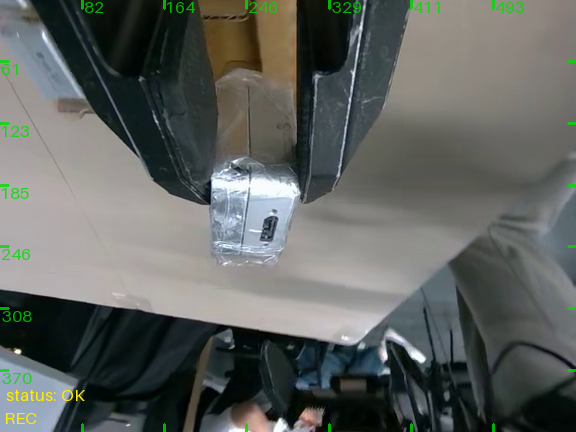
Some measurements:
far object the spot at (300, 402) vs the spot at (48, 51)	spot at (300, 402)
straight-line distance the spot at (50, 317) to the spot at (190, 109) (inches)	43
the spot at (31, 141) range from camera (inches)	11
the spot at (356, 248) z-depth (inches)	15
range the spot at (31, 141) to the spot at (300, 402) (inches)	11
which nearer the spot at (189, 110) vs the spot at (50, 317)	spot at (189, 110)
